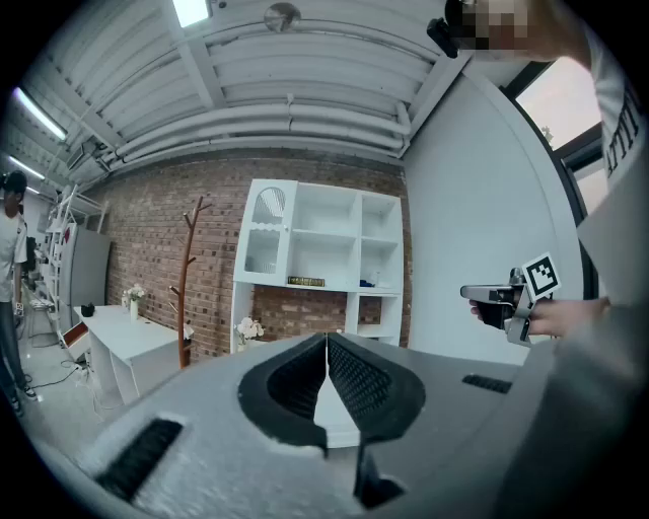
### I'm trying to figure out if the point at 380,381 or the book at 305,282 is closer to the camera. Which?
Closer: the point at 380,381

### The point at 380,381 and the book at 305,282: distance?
Close to 86.8 cm.

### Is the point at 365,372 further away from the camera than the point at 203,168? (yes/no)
No

